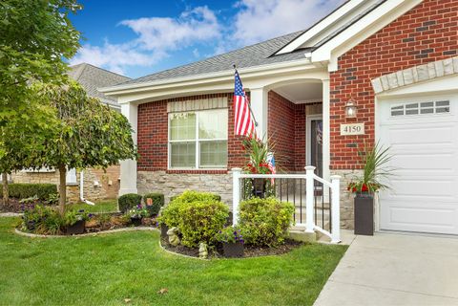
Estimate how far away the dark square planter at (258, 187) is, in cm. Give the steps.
Endpoints: (260, 178), (260, 198)
Actual span ≈ 35.6 cm
Span in pixels = 198 - 178 = 20 px
Focal length ≈ 340 px
Depth = focal length × actual span / span in pixels = 340 × 35.6 / 20 = 605.2 cm
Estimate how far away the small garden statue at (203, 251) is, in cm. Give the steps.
Endpoints: (203, 242), (203, 259)
Actual span ≈ 23.1 cm
Span in pixels = 259 - 242 = 17 px
Depth = focal length × actual span / span in pixels = 340 × 23.1 / 17 = 462.0 cm
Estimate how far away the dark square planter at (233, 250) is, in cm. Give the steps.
Endpoints: (222, 249), (244, 249)
Actual span ≈ 29.9 cm
Span in pixels = 244 - 222 = 22 px
Depth = focal length × actual span / span in pixels = 340 × 29.9 / 22 = 462.1 cm
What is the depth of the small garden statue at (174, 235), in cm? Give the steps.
Endpoints: (172, 227), (175, 245)
Actual span ≈ 29.6 cm
Span in pixels = √((175 - 172)² + (245 - 227)²) = 18 px
Depth = focal length × actual span / span in pixels = 340 × 29.6 / 18 = 559.1 cm
